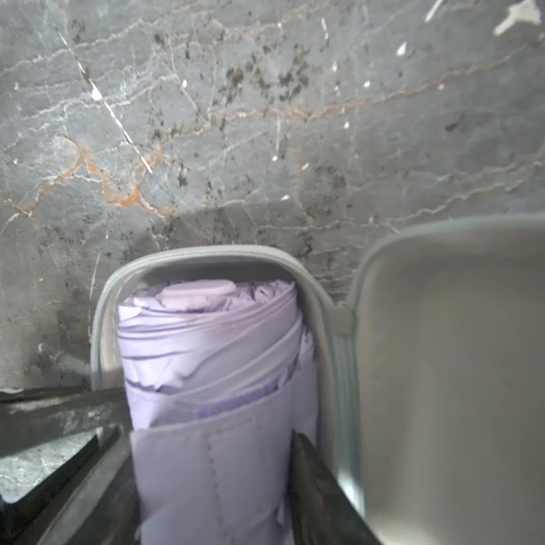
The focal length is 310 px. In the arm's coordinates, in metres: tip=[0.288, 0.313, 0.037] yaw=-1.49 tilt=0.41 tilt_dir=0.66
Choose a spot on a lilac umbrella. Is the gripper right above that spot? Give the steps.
Lilac umbrella: at (209, 359)
Going straight down, the gripper lands at: (230, 447)
Error right in the picture ≈ -0.001 m
Error up in the picture ≈ 0.033 m
Picture right, in the arm's axes = (cos(yaw), sin(yaw)) = (cos(-1.49), sin(-1.49)) = (0.081, -0.997)
Picture up, in the arm's axes = (-sin(yaw), cos(yaw)) = (0.997, 0.081)
Move = error right · picture right + error up · picture up = -0.001 · (0.081, -0.997) + 0.033 · (0.997, 0.081) = (0.033, 0.004) m
Goal = tip + move = (0.288, 0.313) + (0.033, 0.004) = (0.321, 0.317) m
Distance to move = √(0.033² + 0.004²) = 0.033 m
Lined up (within 0.02 m)? 0.033 ≥ 0.02, so no
